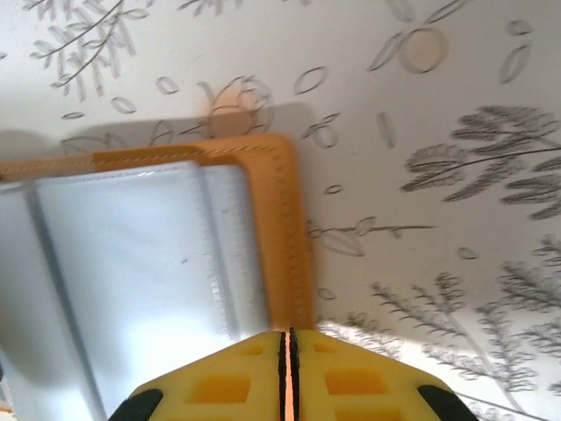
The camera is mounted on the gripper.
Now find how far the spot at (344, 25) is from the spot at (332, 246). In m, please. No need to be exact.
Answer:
~0.05 metres
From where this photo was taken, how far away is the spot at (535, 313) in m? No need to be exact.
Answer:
~0.09 metres
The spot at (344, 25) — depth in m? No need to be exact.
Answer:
~0.08 metres
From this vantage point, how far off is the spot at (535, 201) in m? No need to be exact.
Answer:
~0.08 metres
